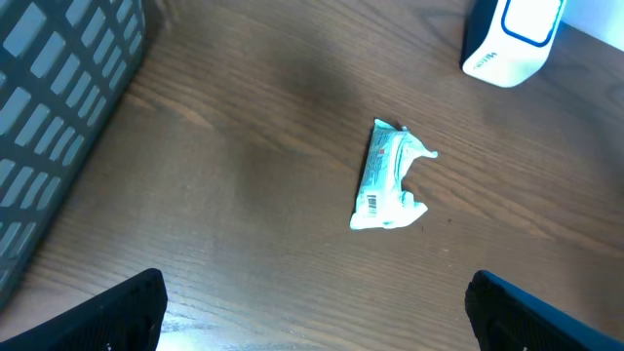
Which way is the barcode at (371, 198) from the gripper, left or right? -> right
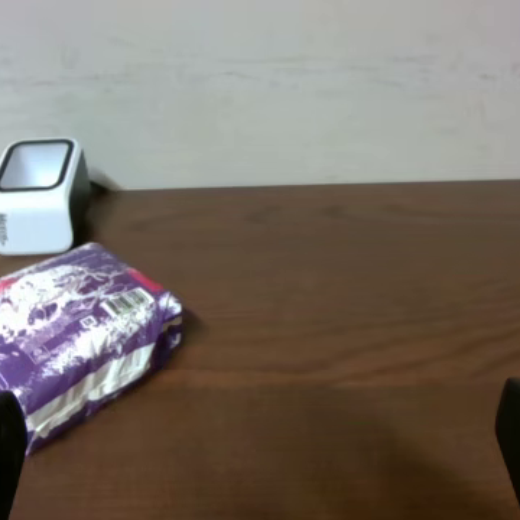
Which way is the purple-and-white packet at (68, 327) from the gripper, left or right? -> left
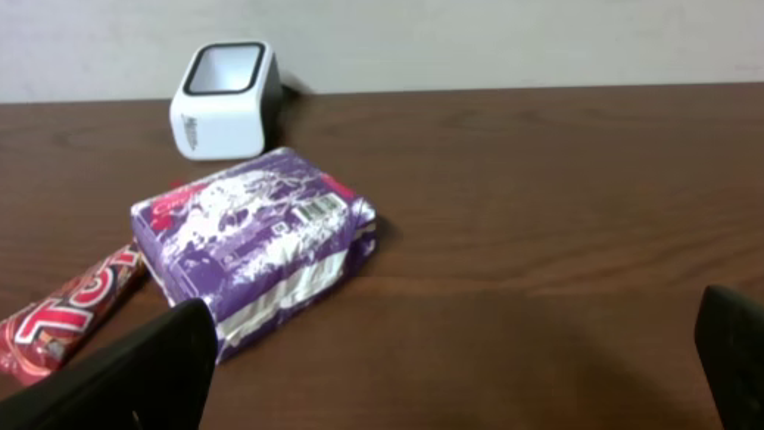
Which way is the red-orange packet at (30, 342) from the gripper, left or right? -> left
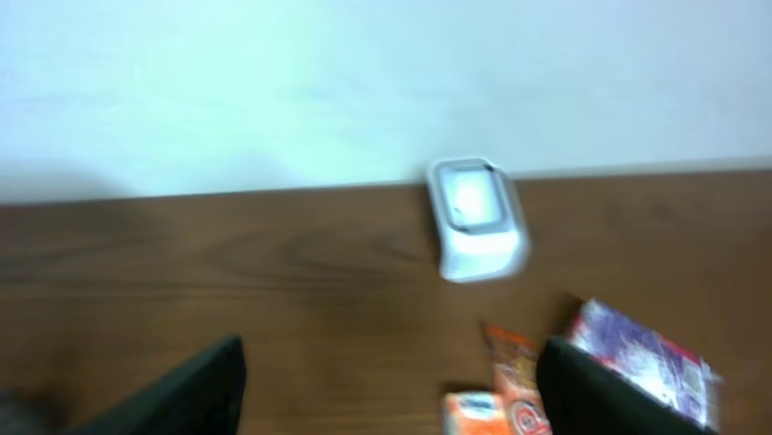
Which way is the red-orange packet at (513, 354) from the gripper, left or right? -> right
